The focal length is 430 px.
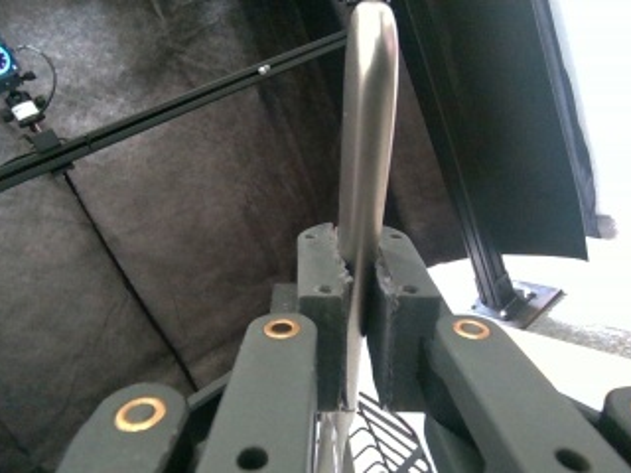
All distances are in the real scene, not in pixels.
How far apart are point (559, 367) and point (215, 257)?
88.5cm

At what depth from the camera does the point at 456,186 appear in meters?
1.416

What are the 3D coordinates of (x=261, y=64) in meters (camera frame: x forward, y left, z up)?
(1.046, 0.133, 0.423)

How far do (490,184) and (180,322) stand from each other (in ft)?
3.413

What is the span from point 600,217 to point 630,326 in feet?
1.955

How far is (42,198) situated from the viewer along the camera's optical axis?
3.104ft

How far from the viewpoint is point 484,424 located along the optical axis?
55mm

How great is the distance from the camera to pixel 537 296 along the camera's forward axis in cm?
154.2

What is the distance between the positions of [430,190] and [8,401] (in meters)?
1.305

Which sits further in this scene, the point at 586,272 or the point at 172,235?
the point at 586,272

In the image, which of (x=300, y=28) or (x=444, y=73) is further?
(x=444, y=73)

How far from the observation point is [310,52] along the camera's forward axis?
112.9cm

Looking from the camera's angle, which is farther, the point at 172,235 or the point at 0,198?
the point at 172,235

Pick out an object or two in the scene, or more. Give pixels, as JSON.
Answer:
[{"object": "metal utensil", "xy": [365, 119]}]

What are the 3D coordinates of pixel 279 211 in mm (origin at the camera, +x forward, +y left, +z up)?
(1208, 103, 69)

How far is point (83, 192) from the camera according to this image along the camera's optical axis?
98.9cm

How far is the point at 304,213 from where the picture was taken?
1254 millimetres

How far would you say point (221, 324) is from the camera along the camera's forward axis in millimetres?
1181
